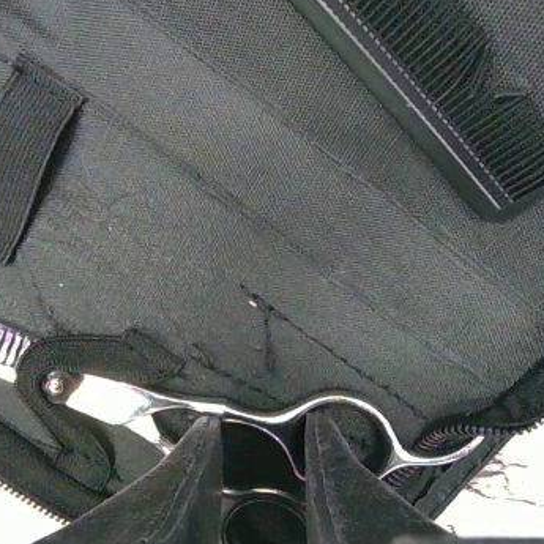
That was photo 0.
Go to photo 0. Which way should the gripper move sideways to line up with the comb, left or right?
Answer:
right
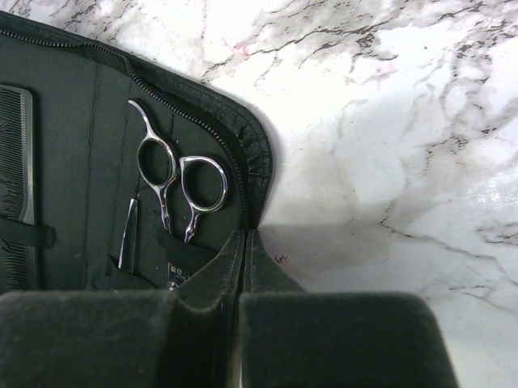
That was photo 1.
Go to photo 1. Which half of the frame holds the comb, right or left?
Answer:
left
